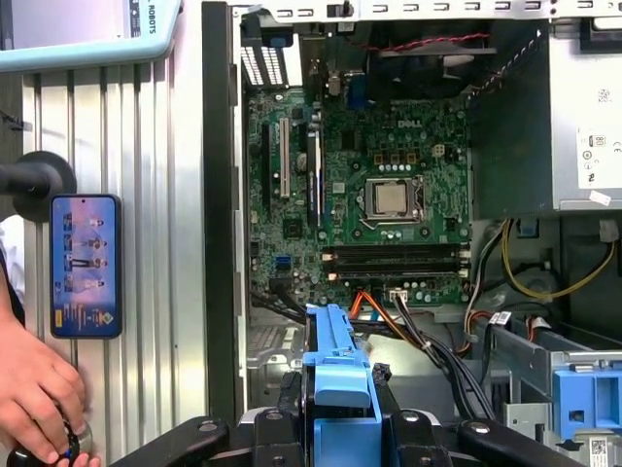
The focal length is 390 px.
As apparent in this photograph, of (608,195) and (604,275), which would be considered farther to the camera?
(604,275)

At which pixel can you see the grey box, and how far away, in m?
(583, 108), 0.284 m

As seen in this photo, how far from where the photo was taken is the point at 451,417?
17.37 inches

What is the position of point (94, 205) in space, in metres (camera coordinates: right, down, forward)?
(-0.247, -0.037, 0.436)

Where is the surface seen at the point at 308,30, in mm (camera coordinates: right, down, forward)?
(-2, -169, 311)

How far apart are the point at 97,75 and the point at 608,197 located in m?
0.530

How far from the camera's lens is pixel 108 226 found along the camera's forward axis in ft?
1.432

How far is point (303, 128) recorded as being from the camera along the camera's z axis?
422 mm

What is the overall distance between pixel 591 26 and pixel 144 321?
50.3cm

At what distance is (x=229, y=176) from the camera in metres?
0.274

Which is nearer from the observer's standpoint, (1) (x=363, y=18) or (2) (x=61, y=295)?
(1) (x=363, y=18)

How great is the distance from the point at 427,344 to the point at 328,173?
0.206 meters

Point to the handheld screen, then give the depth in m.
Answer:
(86, 266), 0.437 m

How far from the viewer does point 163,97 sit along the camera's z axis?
449 millimetres

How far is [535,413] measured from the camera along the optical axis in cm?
27.9

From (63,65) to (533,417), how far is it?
1.855ft

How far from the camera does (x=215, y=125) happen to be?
0.273 m

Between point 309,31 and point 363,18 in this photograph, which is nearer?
point 363,18

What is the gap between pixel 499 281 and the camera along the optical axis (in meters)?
0.431
